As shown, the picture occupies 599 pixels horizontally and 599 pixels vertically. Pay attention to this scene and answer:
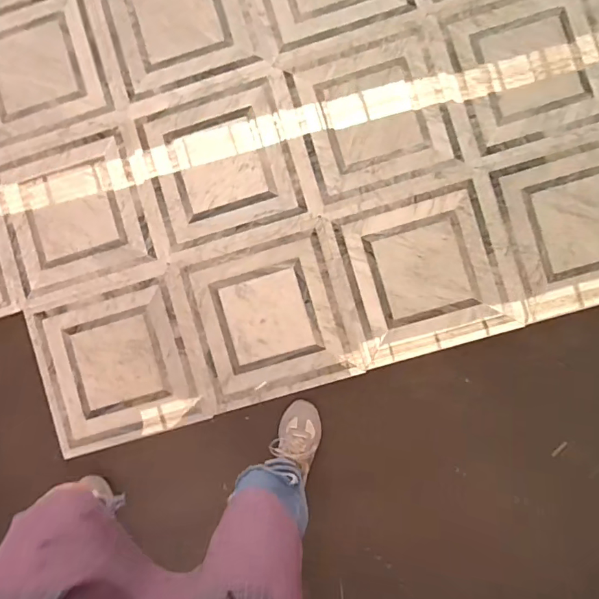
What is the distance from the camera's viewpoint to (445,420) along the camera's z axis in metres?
1.10

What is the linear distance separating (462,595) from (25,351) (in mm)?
1234

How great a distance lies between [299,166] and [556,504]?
1.02m

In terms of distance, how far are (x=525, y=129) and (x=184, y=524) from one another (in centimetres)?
128.2

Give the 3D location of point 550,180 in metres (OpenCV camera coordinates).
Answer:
(0.592, -0.280, 1.073)

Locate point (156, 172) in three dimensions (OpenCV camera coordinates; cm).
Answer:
(-36.3, -32.3, 115.7)

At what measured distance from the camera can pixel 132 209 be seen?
116.1 cm

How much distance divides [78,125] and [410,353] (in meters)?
1.03

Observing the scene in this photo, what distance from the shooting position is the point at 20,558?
549 mm

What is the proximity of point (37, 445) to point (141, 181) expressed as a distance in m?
0.71

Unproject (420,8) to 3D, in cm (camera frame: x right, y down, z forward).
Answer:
(30.0, -72.2, 113.0)

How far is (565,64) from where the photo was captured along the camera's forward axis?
3.645ft

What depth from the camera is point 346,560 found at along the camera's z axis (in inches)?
43.63

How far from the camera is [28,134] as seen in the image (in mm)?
1196

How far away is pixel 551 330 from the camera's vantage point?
1064mm

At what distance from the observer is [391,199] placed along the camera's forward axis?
1.12m

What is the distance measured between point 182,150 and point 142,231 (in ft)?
0.76

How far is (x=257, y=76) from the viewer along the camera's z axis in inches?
45.16
